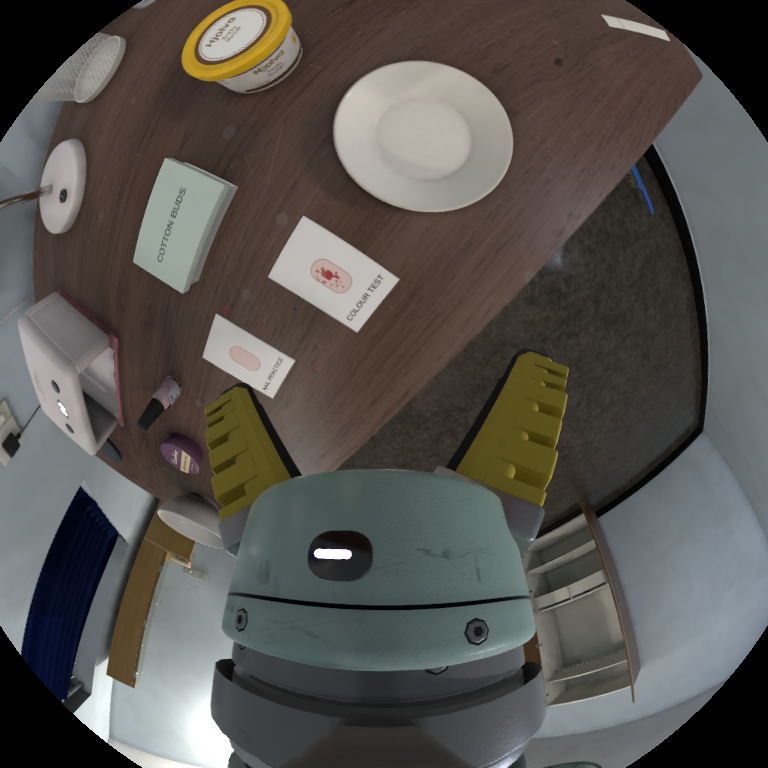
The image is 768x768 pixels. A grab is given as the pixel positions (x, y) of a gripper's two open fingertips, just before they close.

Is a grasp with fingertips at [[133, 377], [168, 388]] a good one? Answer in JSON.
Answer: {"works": false, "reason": "misses"}

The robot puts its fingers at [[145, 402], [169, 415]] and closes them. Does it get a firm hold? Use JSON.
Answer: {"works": true}

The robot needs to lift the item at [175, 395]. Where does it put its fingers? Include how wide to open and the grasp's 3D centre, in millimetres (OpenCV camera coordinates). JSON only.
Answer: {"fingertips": [[140, 399], [174, 412]], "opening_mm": 51, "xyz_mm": [-235, 23, 214]}

